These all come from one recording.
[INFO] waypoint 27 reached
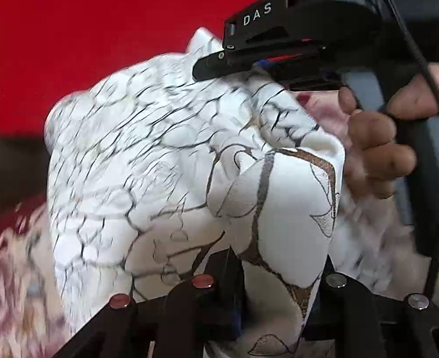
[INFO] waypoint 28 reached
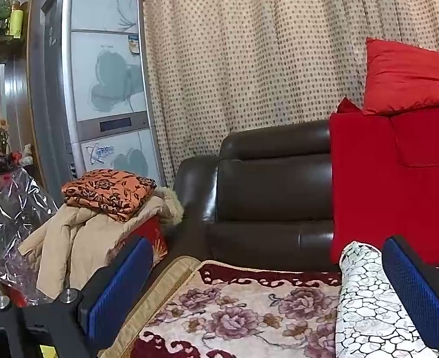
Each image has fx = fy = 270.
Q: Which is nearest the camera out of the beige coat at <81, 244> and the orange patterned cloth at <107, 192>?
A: The beige coat is nearer.
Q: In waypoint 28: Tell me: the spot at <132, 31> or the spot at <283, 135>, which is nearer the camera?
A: The spot at <283, 135> is closest.
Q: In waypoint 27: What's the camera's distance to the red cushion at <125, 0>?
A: It's roughly 368 millimetres from the lens.
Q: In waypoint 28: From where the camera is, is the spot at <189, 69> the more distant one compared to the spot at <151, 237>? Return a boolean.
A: true
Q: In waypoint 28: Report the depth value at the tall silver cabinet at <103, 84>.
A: 1155 millimetres.
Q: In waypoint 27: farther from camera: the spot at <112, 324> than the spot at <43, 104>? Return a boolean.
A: false
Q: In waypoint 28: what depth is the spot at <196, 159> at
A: About 1340 millimetres from the camera.
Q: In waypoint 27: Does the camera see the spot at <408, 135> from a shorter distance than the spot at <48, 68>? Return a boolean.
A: true
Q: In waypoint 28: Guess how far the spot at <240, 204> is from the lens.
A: That's 1080 millimetres.
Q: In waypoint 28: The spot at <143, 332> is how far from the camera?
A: Its depth is about 664 millimetres.
